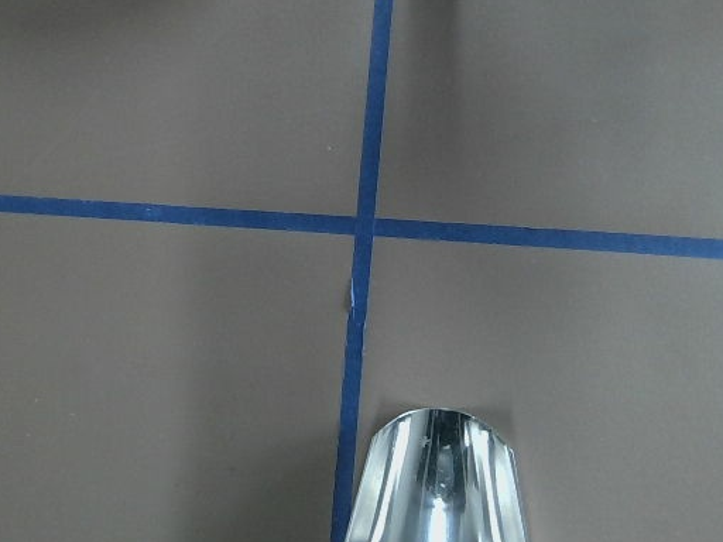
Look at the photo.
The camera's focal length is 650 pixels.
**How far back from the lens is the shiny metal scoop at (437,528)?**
0.321 meters, roughly.

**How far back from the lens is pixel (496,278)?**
0.343 meters, roughly.

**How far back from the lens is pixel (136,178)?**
0.368 meters, roughly.

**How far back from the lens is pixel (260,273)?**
0.357 meters, roughly.

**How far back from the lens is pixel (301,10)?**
0.361 meters, roughly.

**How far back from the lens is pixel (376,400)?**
0.347 meters, roughly.

